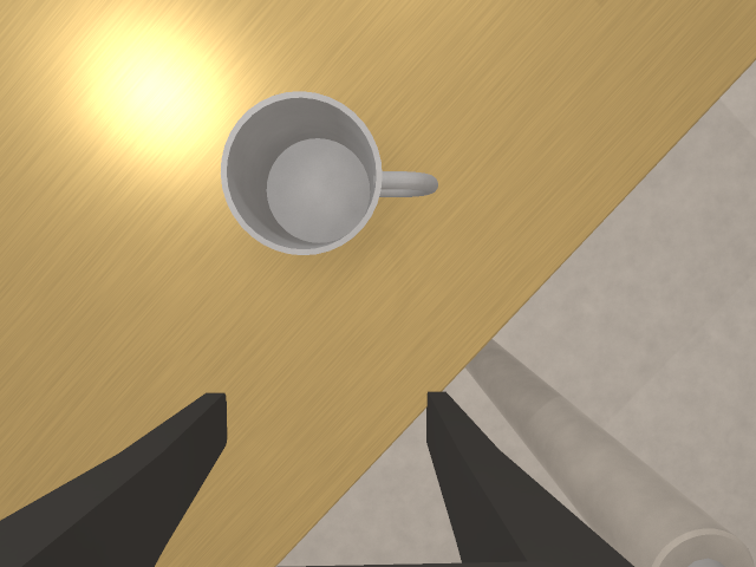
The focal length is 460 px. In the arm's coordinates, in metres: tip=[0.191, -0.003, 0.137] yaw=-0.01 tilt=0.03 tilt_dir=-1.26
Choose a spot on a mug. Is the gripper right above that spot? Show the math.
Mug: at (307, 174)
Spot straight below the gripper: (344, 305)
Gap right in the image ≈ -0.026 m
Gap up in the image ≈ 0.097 m
Image right, in the arm's axes = (cos(yaw), sin(yaw)) = (cos(-0.01), sin(-0.01)) = (1.000, -0.010)
Image up, in the arm's axes = (-sin(yaw), cos(yaw)) = (0.010, 1.000)
Move = gap right × image right + gap up × image up = -0.026 × (1.000, -0.010) + 0.097 × (0.010, 1.000) = (-0.025, 0.097) m
Target = tip + move = (0.191, -0.003) + (-0.025, 0.097) = (0.166, 0.094) m
Length of the move = √((-0.025)² + 0.097²) = 0.100 m
Lined up (within 0.02 m)? 0.100 ≥ 0.02, so no
